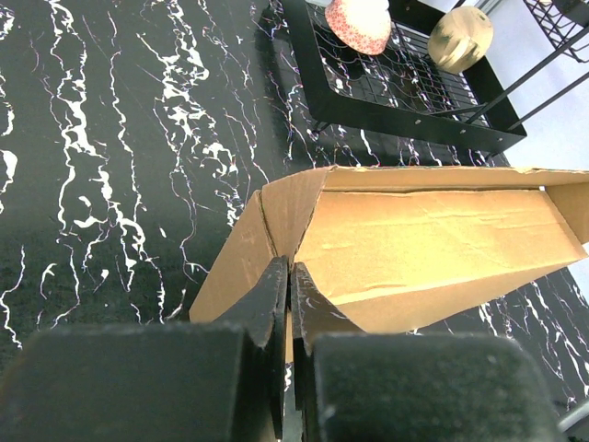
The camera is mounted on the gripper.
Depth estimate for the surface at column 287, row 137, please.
0.45 m.

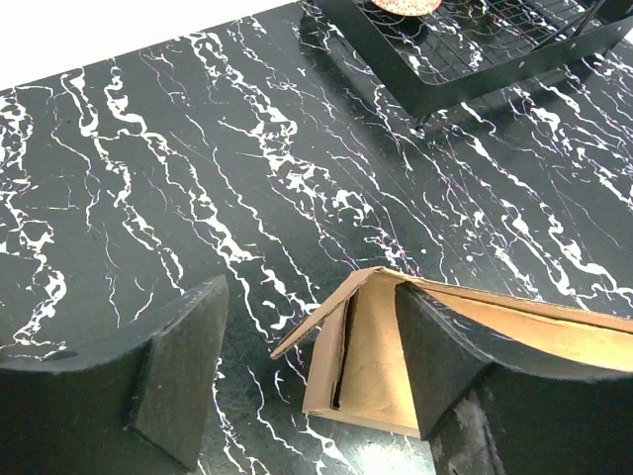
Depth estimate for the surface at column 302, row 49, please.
0.52 m.

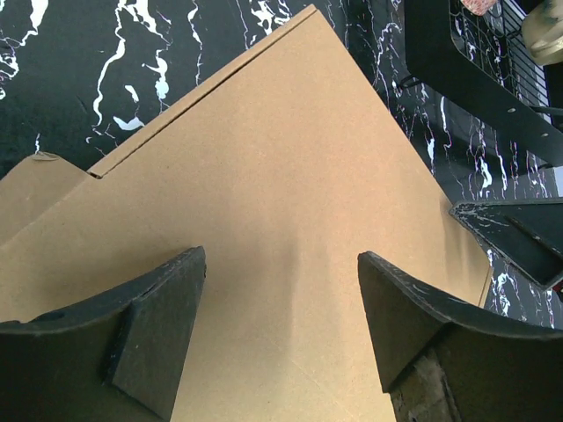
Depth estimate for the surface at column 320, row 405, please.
0.19 m.

